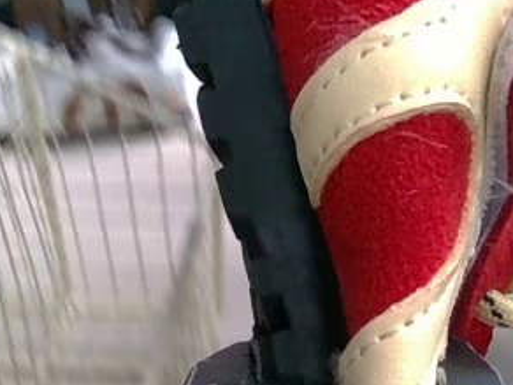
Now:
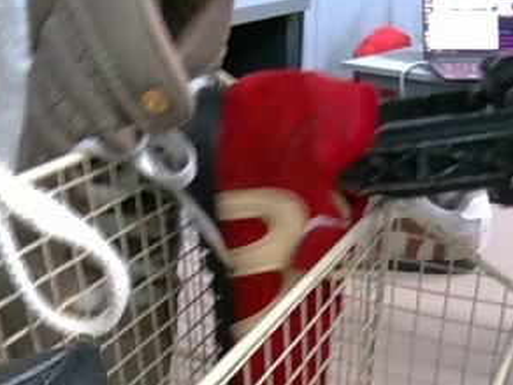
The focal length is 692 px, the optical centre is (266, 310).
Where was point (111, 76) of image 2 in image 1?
out of view
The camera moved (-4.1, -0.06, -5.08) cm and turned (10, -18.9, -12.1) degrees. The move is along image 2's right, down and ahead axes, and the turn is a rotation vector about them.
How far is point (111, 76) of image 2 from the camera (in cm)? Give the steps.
Match in image 1: out of view, so can't triangulate
Depth ≈ 21.9 cm
